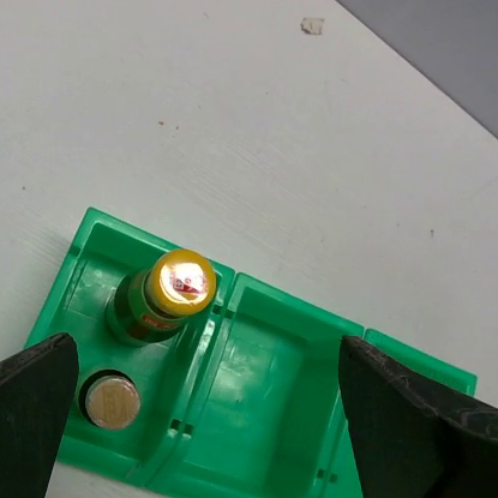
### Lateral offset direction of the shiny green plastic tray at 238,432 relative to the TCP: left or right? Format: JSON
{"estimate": "right"}

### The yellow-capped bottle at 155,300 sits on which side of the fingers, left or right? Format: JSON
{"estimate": "left"}

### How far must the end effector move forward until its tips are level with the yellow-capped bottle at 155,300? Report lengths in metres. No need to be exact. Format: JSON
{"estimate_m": 0.06}

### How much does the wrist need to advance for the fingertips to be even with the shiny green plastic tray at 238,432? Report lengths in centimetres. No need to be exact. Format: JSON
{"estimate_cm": 9}

